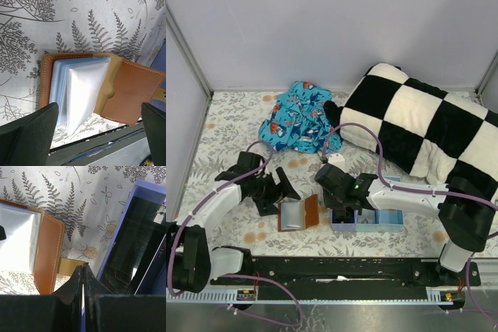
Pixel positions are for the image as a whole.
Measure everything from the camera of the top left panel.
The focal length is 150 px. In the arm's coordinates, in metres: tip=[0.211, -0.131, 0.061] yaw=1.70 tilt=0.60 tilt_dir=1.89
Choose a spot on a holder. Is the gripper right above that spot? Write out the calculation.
Holder: at (135, 90)
Spot straight below the gripper: (83, 83)
Offset right in the image ≈ 0.064 m
Offset up in the image ≈ -0.028 m
Image right, in the arm's axes = (cos(yaw), sin(yaw)) = (cos(1.70), sin(1.70)) = (-0.129, 0.992)
Image up, in the arm's axes = (-sin(yaw), cos(yaw)) = (-0.992, -0.129)
Move = offset right × image right + offset up × image up = 0.064 × (-0.129, 0.992) + (-0.028) × (-0.992, -0.129) = (0.020, 0.067) m
New position = tip + move = (0.211, -0.131) + (0.020, 0.067) = (0.231, -0.064) m
Length of the move = √(0.020² + 0.067²) = 0.070 m
Lined up (within 0.02 m)? 0.070 ≥ 0.02, so no
